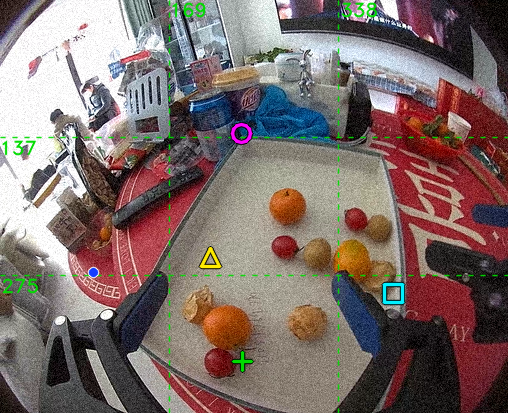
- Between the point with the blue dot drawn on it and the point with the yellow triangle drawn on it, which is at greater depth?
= point with the blue dot drawn on it
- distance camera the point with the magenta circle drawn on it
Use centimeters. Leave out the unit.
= 27.8
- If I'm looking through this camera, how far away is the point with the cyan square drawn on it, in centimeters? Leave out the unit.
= 11.9
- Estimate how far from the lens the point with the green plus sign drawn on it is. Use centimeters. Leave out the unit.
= 12.4
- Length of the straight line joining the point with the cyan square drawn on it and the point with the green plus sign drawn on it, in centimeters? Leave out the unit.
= 13.4
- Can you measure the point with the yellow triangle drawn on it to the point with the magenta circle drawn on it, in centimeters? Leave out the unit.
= 19.0
